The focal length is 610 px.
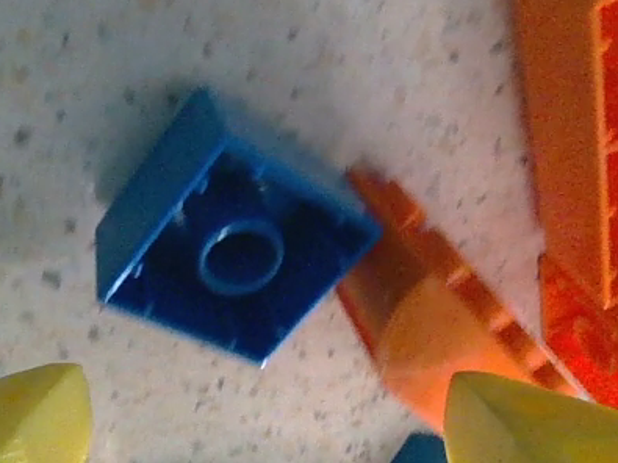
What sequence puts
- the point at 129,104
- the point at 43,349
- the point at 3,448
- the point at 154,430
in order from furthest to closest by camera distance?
the point at 154,430, the point at 43,349, the point at 129,104, the point at 3,448

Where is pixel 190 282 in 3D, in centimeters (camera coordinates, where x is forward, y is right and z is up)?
(9.9, -1.9, -0.8)

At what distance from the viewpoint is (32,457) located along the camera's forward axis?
0.072 metres

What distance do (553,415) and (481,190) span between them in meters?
0.057

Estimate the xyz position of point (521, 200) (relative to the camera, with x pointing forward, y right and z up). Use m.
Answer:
(0.132, 0.045, 0.007)

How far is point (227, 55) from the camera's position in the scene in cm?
9.4

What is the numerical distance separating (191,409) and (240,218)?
0.067m

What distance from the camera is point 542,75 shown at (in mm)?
103

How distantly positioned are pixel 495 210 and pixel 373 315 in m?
0.048

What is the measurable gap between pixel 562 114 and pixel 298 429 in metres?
0.096

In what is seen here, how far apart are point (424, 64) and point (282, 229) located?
0.125ft

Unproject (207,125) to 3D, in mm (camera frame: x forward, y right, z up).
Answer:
(85, -15, 15)

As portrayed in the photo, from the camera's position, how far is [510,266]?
0.470 ft

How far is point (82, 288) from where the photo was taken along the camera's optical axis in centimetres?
11.1

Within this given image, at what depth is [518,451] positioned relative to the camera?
7.3 cm

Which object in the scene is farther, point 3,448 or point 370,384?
point 370,384

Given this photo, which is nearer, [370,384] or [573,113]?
[573,113]

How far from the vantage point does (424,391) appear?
106mm

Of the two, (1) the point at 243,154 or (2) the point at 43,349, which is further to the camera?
(2) the point at 43,349

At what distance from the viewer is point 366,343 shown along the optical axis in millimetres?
108

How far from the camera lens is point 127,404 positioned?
0.433 feet

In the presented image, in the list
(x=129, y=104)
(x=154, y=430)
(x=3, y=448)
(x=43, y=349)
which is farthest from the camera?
(x=154, y=430)
